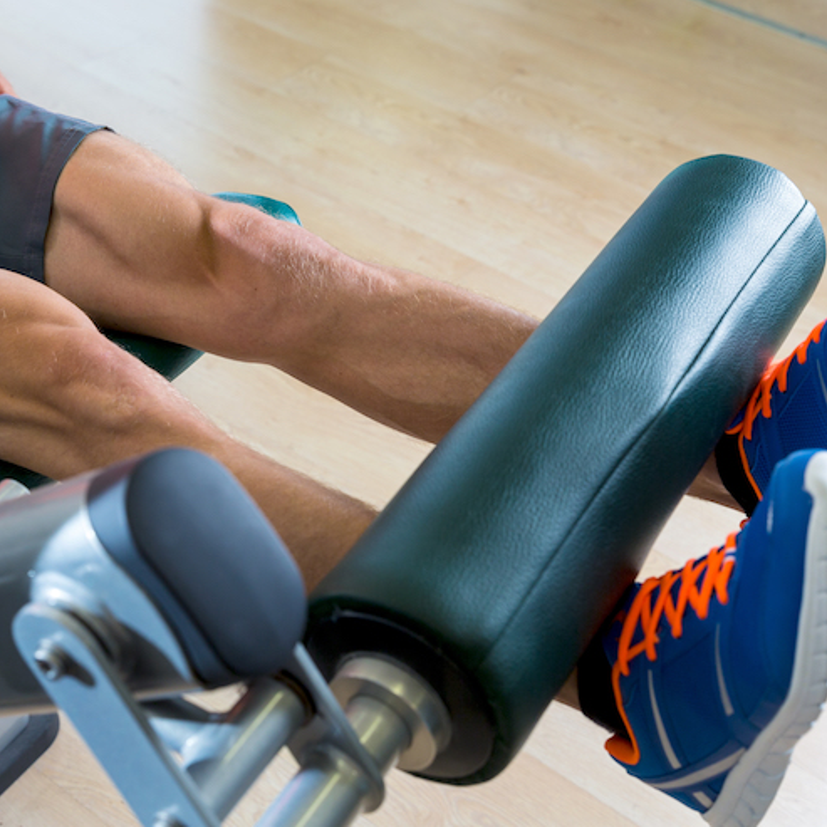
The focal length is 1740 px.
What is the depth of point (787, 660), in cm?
86.6
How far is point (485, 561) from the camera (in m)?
0.867
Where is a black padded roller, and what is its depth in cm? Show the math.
Position in the image: (574, 458)
Edges: (428, 775), (780, 176)
Apparent size = sqrt((780 - 428)^2 + (775 - 176)^2) = 695 px
Physical size ≈ 37.1 cm
Distance from the camera = focal length * physical size / apparent size = 1740 * 37.1 / 695 = 92.9 cm
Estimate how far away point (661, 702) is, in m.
0.962
